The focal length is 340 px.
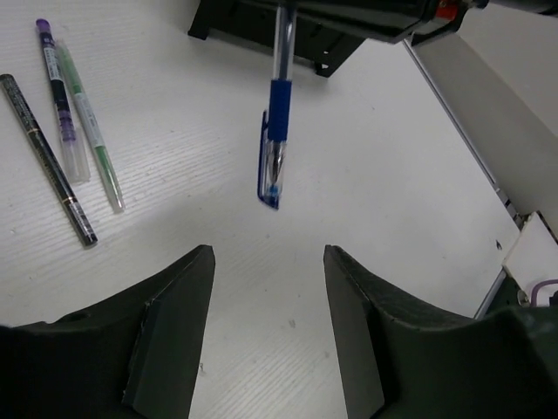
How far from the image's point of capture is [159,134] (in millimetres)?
304

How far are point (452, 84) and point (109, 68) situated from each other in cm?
58.8

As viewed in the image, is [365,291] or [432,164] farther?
[432,164]

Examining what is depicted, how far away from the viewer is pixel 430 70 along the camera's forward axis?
0.644m

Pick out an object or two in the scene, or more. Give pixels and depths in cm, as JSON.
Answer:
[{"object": "table", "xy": [392, 175], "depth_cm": 45.9}]

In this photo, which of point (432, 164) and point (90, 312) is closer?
point (90, 312)

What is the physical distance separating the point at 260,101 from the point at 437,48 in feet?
1.428

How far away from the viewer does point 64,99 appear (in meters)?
0.266

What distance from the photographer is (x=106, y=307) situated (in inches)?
3.17

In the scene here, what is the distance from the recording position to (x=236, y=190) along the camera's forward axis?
1.073ft

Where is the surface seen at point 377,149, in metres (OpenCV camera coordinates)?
(0.129, -0.087, 0.459)

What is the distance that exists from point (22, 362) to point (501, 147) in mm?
741

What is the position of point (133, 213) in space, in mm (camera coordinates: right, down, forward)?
(-118, -1, 272)

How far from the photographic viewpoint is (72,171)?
25.6 cm

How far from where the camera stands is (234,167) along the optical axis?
33.5 centimetres

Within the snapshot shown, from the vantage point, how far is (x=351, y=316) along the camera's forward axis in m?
0.093

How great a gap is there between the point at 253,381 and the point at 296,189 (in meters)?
0.188

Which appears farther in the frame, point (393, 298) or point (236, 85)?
point (236, 85)
